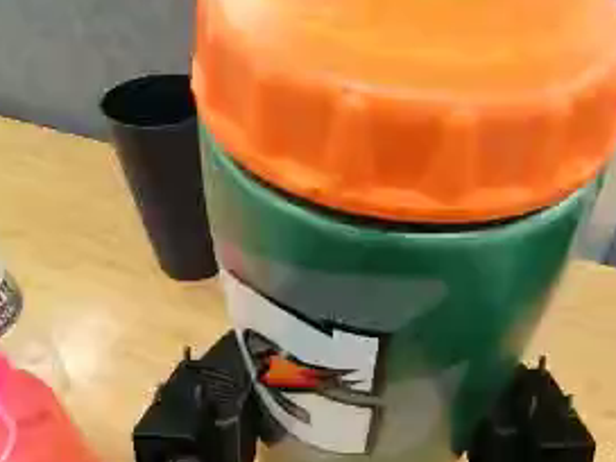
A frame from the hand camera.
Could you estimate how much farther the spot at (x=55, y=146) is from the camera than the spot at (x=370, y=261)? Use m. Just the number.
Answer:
0.635
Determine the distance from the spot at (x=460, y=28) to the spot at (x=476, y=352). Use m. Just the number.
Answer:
0.051
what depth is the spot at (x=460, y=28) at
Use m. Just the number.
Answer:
0.065
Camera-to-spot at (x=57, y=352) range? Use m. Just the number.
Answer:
0.430
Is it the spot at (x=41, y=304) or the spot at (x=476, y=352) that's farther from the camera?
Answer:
spot at (x=41, y=304)
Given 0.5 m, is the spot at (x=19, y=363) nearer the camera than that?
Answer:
yes
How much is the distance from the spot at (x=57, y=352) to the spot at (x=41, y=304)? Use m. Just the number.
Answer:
0.091
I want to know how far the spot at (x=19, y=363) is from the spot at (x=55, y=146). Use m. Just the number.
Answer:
0.399
